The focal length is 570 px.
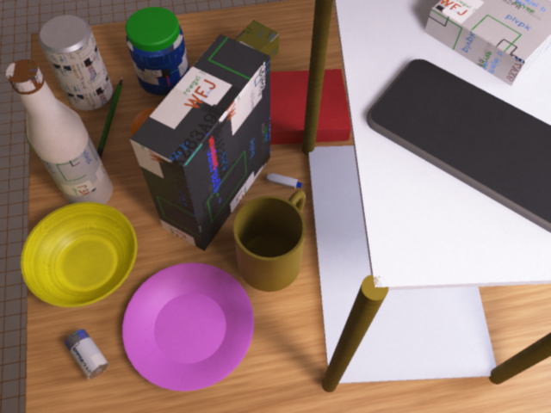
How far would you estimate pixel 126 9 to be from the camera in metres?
2.001

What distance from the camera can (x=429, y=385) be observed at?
0.631 meters

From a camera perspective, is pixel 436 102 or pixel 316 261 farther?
pixel 316 261

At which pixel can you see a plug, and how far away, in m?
[283,181], 0.745 m

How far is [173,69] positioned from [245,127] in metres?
0.206

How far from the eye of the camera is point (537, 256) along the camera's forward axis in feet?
1.201

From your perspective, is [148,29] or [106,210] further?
[148,29]

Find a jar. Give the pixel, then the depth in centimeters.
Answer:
(157, 49), 73.7 centimeters

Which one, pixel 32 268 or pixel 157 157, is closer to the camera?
pixel 157 157

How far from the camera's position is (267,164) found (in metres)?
0.766

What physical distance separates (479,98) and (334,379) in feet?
1.010

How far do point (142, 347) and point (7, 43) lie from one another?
1.655 meters

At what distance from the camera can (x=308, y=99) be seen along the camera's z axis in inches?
26.51

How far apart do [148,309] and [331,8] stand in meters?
0.388

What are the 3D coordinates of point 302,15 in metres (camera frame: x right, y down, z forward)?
(0.043, -0.305, 0.900)

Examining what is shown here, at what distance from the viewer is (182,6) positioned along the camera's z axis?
2.012m

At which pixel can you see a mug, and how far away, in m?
[270, 237], 0.710 m

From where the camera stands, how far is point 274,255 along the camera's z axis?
0.698 metres

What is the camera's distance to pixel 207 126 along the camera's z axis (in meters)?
0.553

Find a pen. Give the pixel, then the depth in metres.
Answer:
(109, 119), 0.791 metres

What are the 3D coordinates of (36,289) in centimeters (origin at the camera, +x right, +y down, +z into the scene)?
(-27.2, 9.5, 64.4)
